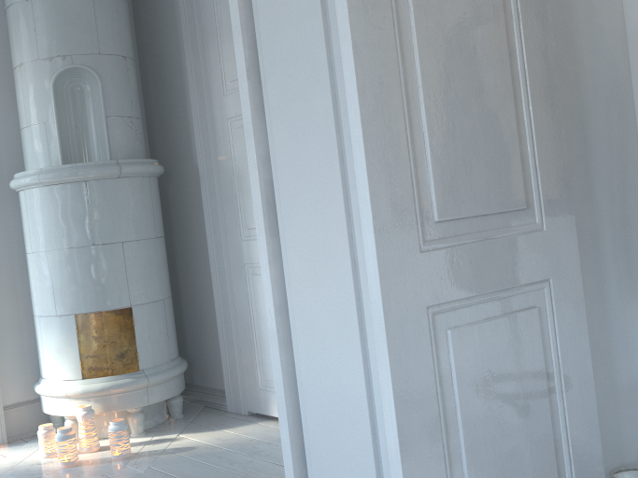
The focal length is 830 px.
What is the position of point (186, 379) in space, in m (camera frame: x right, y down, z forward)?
(-0.76, 0.81, 4.75)

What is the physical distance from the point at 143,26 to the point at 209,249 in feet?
4.62

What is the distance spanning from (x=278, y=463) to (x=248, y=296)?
38.8 inches

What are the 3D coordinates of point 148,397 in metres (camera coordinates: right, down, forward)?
(-0.83, 0.77, 4.00)

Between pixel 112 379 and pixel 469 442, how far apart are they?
2.54 metres

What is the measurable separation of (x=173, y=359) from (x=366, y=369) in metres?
2.64

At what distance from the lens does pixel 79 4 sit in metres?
3.94

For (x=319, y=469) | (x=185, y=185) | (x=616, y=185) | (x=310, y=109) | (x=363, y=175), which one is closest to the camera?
(x=363, y=175)

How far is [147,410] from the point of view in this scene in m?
4.11

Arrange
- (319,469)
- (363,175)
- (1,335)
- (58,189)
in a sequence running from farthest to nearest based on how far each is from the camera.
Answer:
(1,335)
(58,189)
(319,469)
(363,175)

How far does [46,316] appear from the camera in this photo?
3.97 metres

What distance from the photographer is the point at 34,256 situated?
400 cm

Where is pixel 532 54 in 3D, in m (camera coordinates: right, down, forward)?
(0.50, -0.43, 1.96)

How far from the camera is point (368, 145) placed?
1.61 meters

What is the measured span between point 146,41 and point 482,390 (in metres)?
3.49

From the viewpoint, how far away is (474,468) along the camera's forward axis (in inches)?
69.4

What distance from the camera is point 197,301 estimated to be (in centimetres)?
456

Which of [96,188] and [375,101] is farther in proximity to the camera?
[96,188]

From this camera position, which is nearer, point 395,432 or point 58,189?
point 395,432

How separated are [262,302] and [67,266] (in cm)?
95

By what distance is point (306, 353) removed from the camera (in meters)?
1.84

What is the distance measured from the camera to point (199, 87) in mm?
4190

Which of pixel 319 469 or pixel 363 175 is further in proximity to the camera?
pixel 319 469
